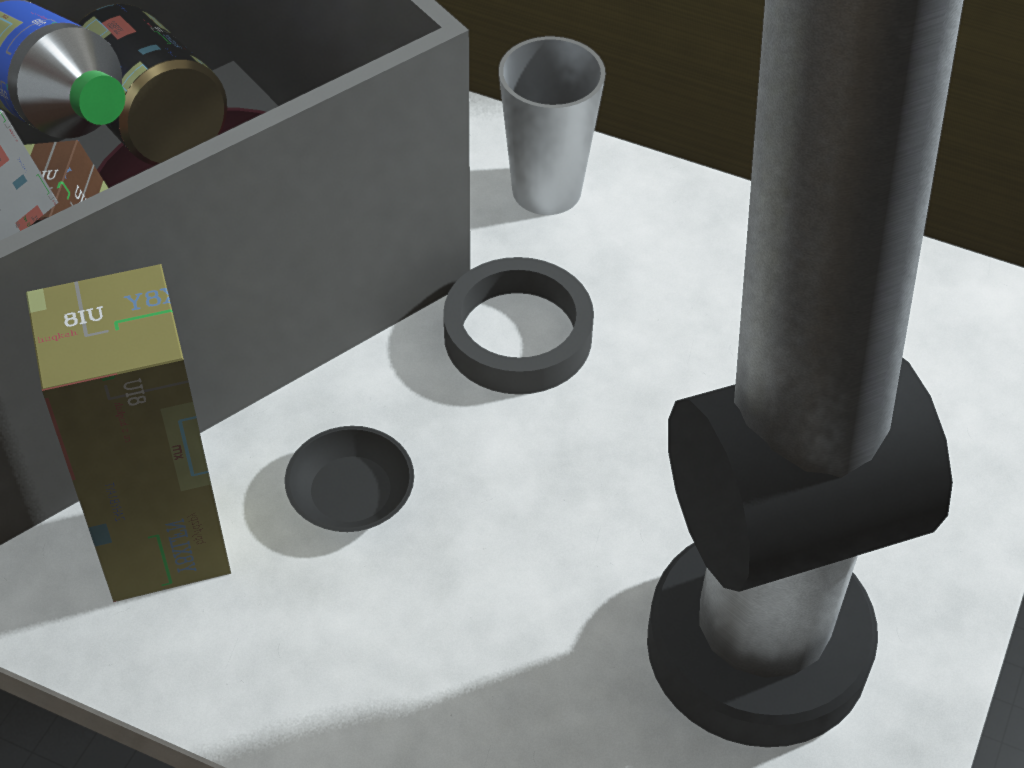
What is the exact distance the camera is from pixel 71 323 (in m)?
0.846

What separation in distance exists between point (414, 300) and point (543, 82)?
0.596 feet

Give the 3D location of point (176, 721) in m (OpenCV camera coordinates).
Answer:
(-0.189, 0.190, 0.933)

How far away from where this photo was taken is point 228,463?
104.3 cm

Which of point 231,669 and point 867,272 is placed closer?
point 867,272

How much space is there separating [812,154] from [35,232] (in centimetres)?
42.2

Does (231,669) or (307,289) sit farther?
(307,289)

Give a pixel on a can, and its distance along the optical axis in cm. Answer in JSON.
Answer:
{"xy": [158, 86], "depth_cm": 104.8}

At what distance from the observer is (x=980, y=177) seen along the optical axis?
148.6 centimetres

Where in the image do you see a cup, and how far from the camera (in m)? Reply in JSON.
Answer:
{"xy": [549, 130], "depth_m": 1.105}

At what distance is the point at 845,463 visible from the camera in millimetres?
770

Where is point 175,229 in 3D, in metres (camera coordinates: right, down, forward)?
(-0.187, -0.086, 0.921)

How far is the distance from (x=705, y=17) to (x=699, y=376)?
512 millimetres

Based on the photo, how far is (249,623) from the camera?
0.973 metres

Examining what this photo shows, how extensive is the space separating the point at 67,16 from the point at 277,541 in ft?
1.348

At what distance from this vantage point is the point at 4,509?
0.984 m

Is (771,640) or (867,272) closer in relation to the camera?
(867,272)

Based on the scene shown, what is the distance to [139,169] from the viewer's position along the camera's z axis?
115.9cm

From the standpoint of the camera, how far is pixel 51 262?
2.877 feet
